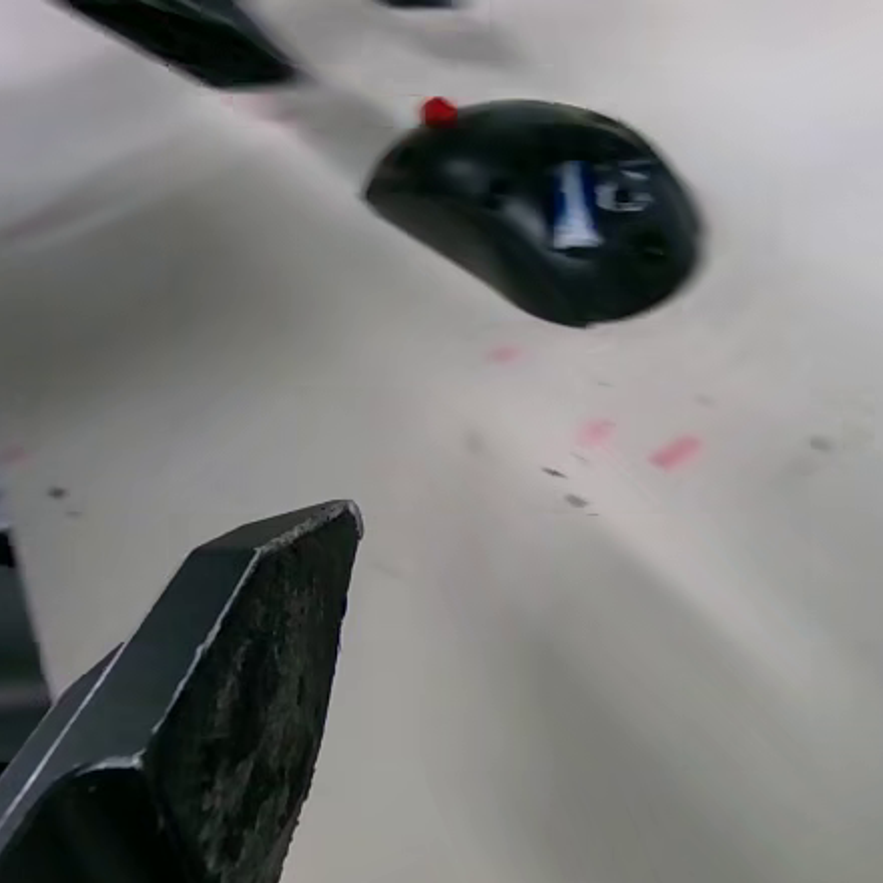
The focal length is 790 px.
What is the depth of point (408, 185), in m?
0.238
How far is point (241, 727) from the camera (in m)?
0.066
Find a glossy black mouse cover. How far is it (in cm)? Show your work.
Position in the image: (546, 199)
Endpoints: (491, 283), (603, 116)
Size in the image = sqrt((603 - 491)**2 + (283 - 116)**2) = 201 px
Physical size ~ 6.1 cm
Depth = focal length * physical size / size in the image = 790 * 6.1 / 201 = 24.0 cm
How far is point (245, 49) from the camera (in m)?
0.225
